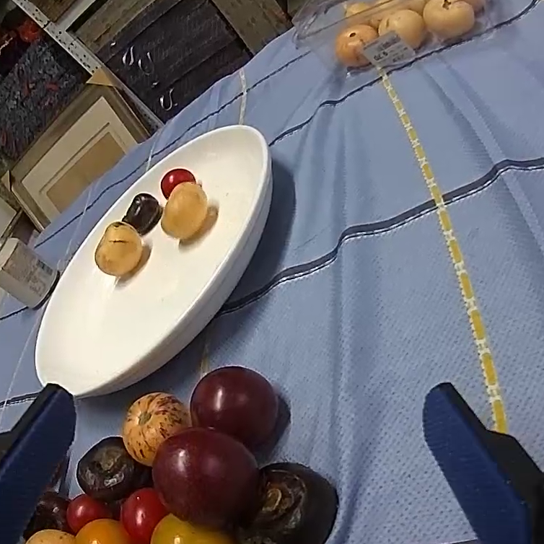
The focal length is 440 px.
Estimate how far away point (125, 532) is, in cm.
18.1
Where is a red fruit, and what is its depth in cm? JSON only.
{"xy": [232, 399], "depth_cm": 18.4}
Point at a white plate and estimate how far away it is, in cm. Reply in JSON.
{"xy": [108, 331], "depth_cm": 35.1}
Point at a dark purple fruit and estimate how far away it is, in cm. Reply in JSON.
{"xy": [292, 523], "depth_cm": 14.0}
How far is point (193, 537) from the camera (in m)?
0.154
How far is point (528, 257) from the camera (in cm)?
16.1
